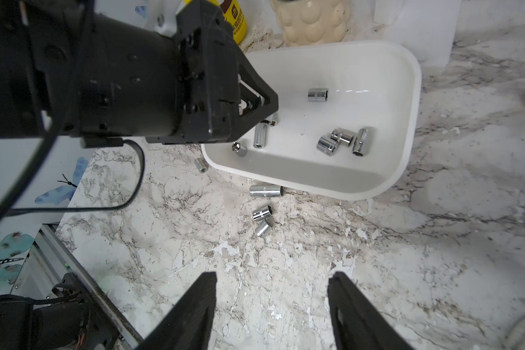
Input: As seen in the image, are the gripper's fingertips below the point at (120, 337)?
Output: No.
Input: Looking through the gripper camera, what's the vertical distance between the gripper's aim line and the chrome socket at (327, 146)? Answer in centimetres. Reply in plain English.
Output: To bring the jaws onto the chrome socket at (327, 146) vertically in the wrist view, the gripper should travel 0.4 centimetres up.
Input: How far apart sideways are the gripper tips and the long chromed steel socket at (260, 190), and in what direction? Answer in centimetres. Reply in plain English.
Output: Lining my fingers up with the long chromed steel socket at (260, 190) takes a sideways move of 1.0 centimetres to the left.
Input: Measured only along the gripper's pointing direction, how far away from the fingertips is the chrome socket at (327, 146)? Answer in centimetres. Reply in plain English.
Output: The chrome socket at (327, 146) lies ahead of the gripper tips, along the gripper axis, by 17.9 centimetres.
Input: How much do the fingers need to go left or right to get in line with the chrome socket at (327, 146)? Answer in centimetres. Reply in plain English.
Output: The left/right displacement of the chrome socket at (327, 146) relative to the tool tip is 7.6 centimetres to the right.
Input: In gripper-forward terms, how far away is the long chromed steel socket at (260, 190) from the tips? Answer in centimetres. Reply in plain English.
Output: For the fingertips to be even with the long chromed steel socket at (260, 190), the arm must advance 17.4 centimetres.
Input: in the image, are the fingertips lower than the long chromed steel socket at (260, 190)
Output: Yes.
